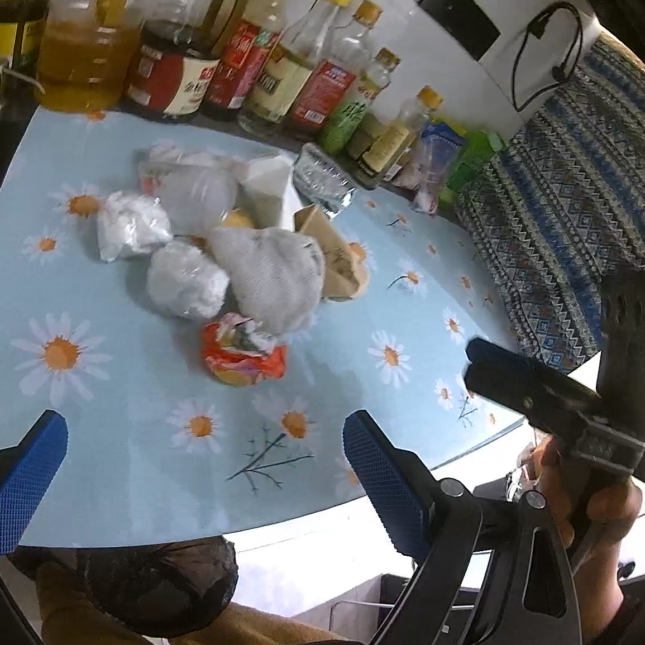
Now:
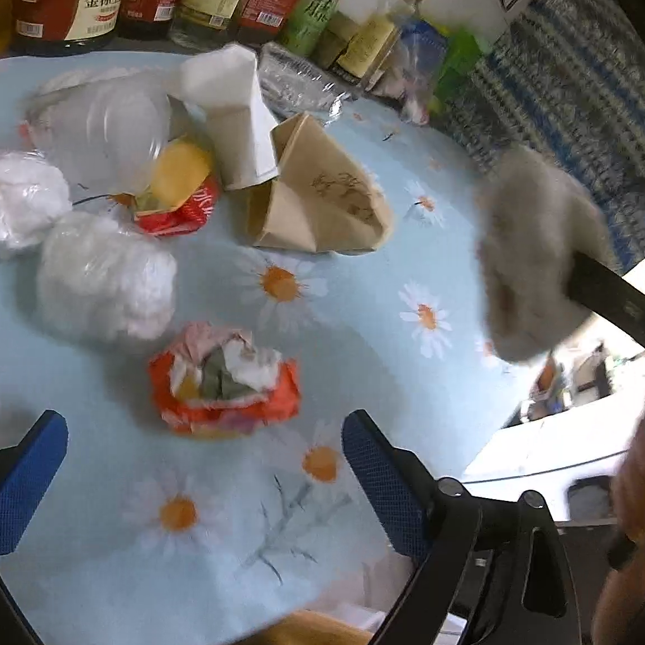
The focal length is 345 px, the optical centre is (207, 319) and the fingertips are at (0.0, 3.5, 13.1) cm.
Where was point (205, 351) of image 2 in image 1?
[236, 322]
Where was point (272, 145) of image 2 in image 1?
[293, 223]
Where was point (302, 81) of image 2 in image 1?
[326, 176]
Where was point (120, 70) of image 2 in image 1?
[209, 157]
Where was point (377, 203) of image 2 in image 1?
[356, 267]
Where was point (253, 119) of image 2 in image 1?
[284, 206]
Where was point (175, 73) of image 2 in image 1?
[241, 166]
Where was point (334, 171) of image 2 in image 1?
[330, 245]
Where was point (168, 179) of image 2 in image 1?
[228, 233]
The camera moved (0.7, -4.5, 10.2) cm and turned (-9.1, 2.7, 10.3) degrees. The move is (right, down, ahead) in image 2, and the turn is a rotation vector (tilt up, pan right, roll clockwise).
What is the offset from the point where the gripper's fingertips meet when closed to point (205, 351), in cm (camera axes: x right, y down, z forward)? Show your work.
Same point in image 1: (236, 322)
Lens distortion: small
Corrected for the turn = (236, 322) rotated by (9.1, -2.7, -10.3) degrees = (215, 263)
Parallax in y = 263 - 351 = -88 px
Pixels from centre = 263 - 319 = -56 px
Depth = (focal length * move down - pixels from centre * move ahead) / parallax = (345 * (-4.5) - (-56) * 10.2) / (-88) = (-1552.5 - (-571.2)) / (-88) = -981.3 / (-88) = 11.2 cm
Right of the camera = (x - centre x) * depth / focal length = (205 - 207) * 11.2 / 345 = -0.1 cm
Down from the camera = (y - centre y) * depth / focal length = (351 - 319) * 11.2 / 345 = 1.0 cm
From the fingertips = (right, down, depth) - fingertips = (-0.1, 1.0, 11.2) - (0.0, 3.5, 13.1) = (-0.1, -2.5, -1.9) cm
Between the fingers? no
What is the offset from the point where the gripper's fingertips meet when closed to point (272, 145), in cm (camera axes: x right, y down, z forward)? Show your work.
Same point in image 1: (293, 223)
Lens distortion: noticeable, but triangulation still works here
Corrected for the turn = (293, 223) rotated by (9.1, -2.7, -10.3) degrees = (256, 149)
Parallax in x = 256 - 272 = -16 px
Pixels from centre = 256 - 207 = 49 px
Depth = (focal length * move right - pixels from centre * move ahead) / parallax = (345 * 0.7 - 49 * 10.2) / (-16) = (241.5 - 499.8) / (-16) = -258.3 / (-16) = 16.1 cm
Right of the camera ≈ 3.4 cm
Down from the camera ≈ -9.0 cm
From the fingertips = (right, down, depth) - fingertips = (3.4, -9.0, 16.1) - (0.0, 3.5, 13.1) = (3.4, -12.5, 3.0) cm
Between the fingers? no
